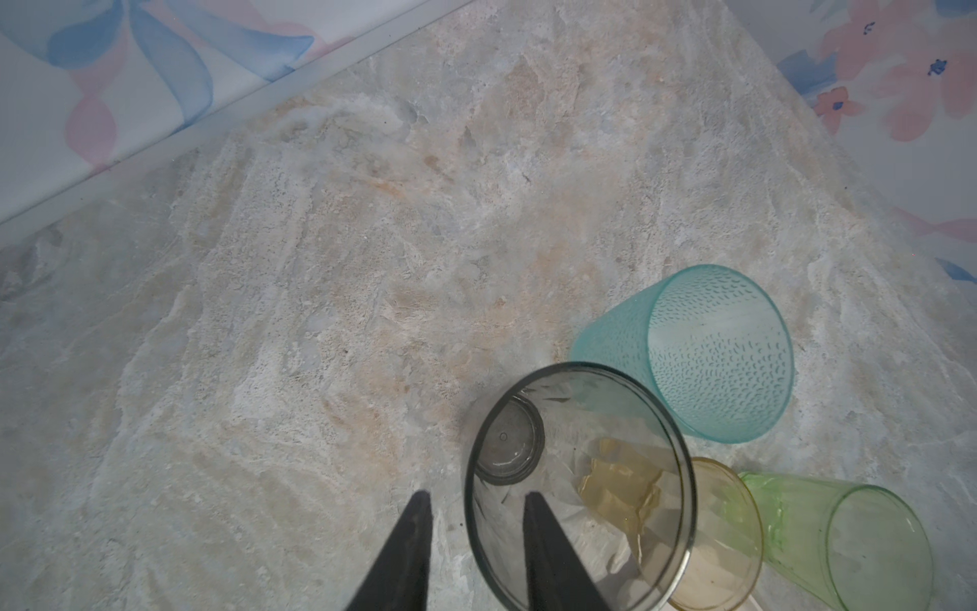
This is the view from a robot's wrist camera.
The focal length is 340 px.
the short green tumbler near (812,548) distance to camera ... 210 mm.
shift to point the gripper at the short green tumbler near (812,548) ... 203 mm right and 128 mm down.
